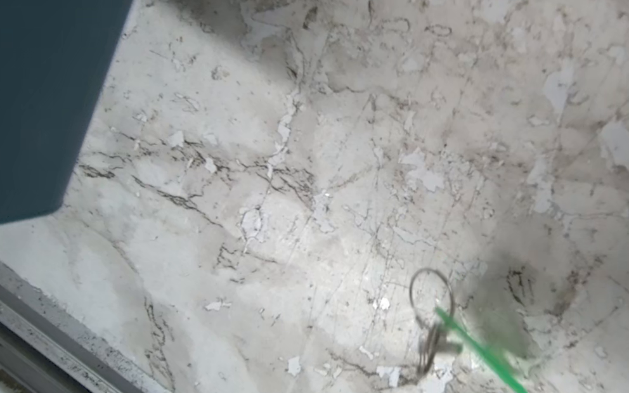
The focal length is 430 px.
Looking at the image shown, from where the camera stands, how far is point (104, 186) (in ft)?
0.71

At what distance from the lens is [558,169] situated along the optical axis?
13.1cm

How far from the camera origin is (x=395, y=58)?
15.2 cm

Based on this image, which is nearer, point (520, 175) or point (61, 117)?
point (61, 117)

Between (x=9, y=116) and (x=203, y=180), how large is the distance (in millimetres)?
99

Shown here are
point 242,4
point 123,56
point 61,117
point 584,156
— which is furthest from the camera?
point 123,56

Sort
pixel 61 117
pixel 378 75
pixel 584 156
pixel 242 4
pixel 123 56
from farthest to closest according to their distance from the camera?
pixel 123 56, pixel 242 4, pixel 378 75, pixel 584 156, pixel 61 117

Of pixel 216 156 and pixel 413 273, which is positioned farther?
pixel 216 156

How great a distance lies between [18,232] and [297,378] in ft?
0.51

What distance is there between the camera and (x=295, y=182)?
17.5cm

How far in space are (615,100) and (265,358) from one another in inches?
6.46

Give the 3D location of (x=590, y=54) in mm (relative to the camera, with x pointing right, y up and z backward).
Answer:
(90, 44, -124)

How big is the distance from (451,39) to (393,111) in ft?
0.10

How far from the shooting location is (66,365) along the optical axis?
25.7 cm

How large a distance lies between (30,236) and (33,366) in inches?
2.80

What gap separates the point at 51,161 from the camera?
4.25 inches

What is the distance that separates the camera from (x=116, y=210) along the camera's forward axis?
215mm

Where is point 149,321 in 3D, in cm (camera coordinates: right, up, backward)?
(-7.1, -5.3, -21.4)

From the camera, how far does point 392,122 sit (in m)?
0.15

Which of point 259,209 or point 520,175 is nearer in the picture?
point 520,175

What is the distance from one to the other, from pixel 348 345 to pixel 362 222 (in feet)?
0.16

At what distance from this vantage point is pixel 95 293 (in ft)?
0.74

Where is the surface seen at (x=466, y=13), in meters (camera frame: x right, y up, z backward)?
(0.053, 0.059, -0.140)
